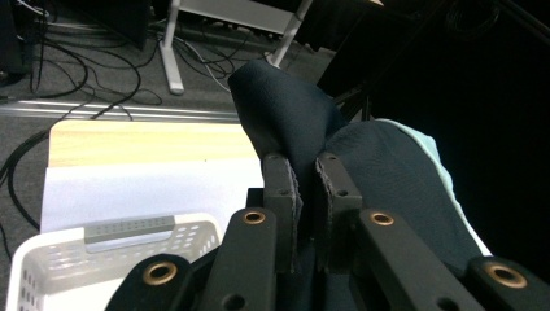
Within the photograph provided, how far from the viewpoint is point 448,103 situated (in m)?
1.387

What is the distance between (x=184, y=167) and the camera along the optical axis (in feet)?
1.427

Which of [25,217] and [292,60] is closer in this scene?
[25,217]

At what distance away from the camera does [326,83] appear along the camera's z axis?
1.859m

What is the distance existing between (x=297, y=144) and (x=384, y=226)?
4.8cm

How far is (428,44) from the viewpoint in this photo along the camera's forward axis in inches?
60.68

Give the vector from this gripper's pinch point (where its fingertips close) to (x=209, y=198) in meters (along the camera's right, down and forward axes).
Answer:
(-0.107, 0.059, 0.308)

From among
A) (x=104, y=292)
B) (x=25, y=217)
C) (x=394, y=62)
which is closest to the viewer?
(x=104, y=292)

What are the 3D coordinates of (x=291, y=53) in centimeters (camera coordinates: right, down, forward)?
(14.3, -83.5, 231.1)

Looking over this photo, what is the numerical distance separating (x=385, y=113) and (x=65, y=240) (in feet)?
5.679

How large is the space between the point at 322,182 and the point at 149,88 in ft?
5.004

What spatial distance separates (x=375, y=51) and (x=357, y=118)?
0.431 meters

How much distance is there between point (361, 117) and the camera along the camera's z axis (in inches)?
71.70

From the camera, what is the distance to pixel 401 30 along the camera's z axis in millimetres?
1521

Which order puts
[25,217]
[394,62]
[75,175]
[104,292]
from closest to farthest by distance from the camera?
[104,292]
[75,175]
[25,217]
[394,62]

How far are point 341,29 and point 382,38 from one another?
103.9 cm

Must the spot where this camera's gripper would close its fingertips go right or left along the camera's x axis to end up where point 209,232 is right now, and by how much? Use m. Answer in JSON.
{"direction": "left", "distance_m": 0.084}

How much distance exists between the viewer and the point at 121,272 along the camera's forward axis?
1.018ft

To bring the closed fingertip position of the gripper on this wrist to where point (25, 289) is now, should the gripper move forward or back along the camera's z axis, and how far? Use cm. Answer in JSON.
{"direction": "forward", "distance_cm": 11.7}

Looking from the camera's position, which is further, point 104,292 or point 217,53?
point 217,53

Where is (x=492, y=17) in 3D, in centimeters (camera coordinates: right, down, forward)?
(95.5, -60.3, 121.9)

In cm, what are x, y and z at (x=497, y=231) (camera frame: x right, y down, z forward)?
(90.3, 30.9, 112.4)

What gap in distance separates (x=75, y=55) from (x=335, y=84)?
1445mm

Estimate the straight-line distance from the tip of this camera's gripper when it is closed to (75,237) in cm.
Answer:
24.2

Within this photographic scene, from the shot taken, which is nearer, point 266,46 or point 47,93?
point 47,93

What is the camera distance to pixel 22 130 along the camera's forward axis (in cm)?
103.5

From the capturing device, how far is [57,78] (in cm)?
122.4
